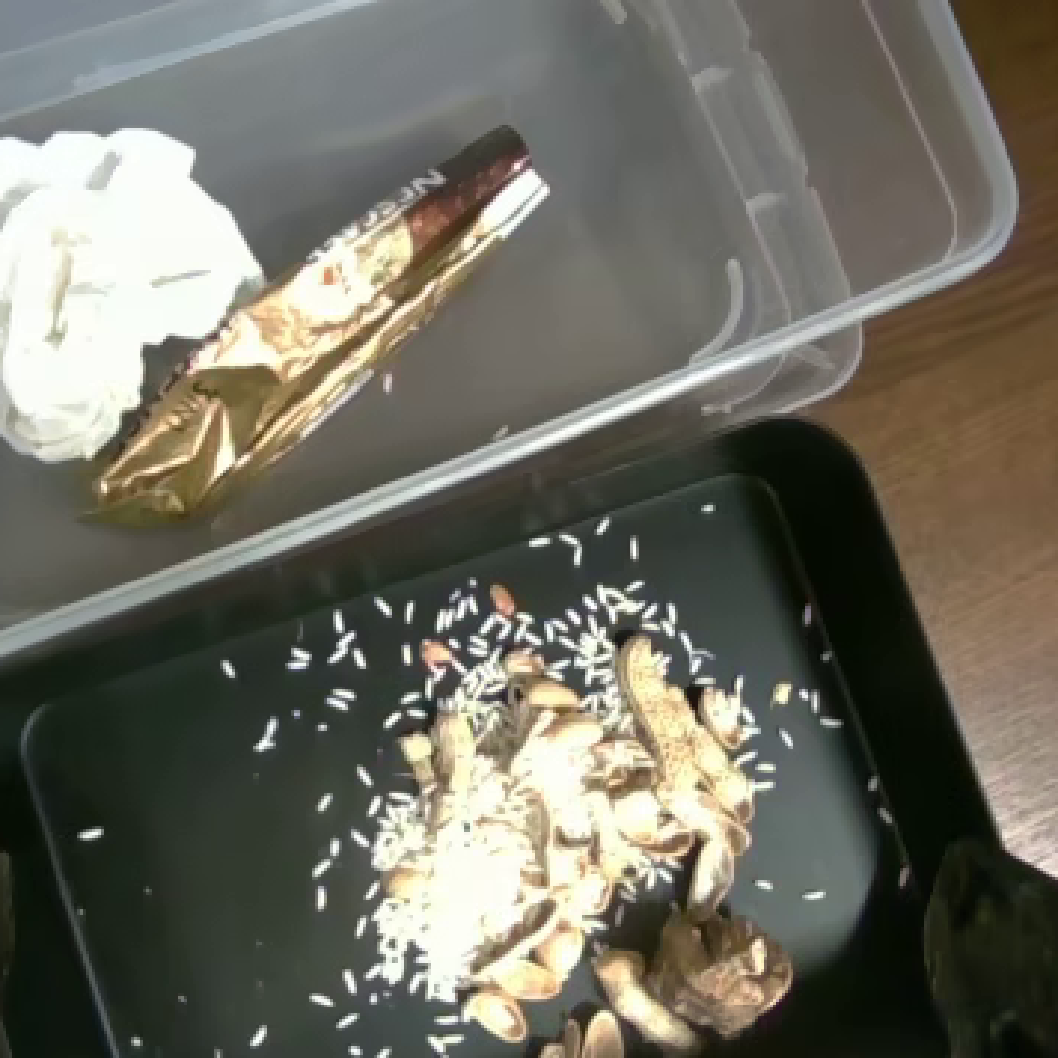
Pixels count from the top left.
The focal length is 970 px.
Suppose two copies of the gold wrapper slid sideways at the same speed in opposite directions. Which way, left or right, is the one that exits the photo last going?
Right
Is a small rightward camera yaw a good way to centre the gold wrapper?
No
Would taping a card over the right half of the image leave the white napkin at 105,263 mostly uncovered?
Yes
